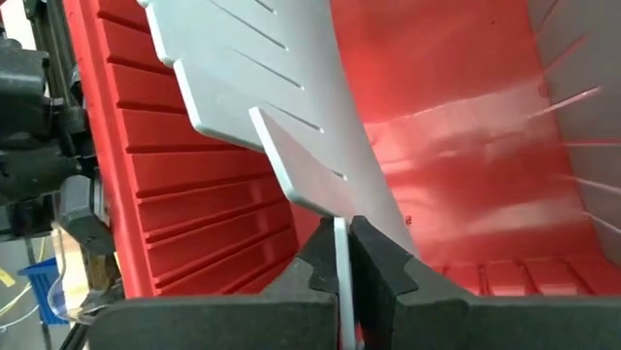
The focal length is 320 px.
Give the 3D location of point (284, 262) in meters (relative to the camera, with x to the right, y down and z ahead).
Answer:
(-0.026, 0.078, 0.290)

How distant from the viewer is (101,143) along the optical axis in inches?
7.27

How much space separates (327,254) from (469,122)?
0.216 metres

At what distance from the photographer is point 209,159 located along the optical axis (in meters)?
0.241

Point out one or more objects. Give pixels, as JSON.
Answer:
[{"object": "thin grey divider sheet", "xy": [292, 108]}]

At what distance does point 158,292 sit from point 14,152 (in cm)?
13.7

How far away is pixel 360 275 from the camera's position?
0.276 ft

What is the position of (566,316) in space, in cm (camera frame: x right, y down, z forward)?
(2.9, 1.6, 3.6)

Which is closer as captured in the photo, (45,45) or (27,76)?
(27,76)

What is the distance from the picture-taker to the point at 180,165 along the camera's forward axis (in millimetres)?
219

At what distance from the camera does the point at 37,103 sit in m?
0.202

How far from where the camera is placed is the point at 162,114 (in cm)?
21.4

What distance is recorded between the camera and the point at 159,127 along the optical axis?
0.210 m

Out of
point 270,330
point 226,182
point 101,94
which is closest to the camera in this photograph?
point 270,330

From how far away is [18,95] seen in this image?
195mm

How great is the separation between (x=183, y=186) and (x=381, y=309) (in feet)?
0.607

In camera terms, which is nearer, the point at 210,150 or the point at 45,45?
the point at 210,150

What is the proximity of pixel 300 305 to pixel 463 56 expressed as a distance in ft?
0.859
